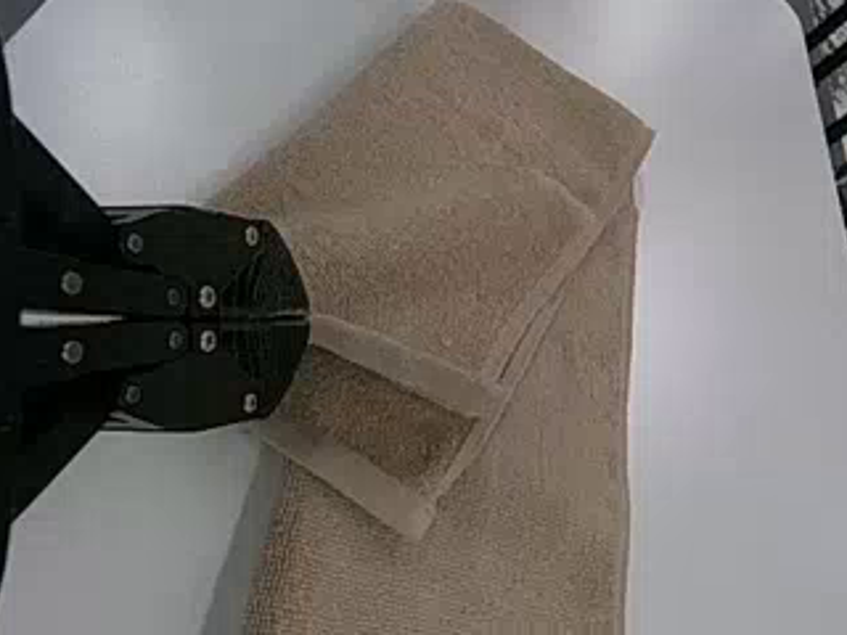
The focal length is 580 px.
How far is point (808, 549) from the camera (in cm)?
35.7
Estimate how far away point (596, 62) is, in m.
0.46
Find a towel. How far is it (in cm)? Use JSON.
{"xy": [440, 194], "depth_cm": 30.0}
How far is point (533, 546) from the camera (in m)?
0.26
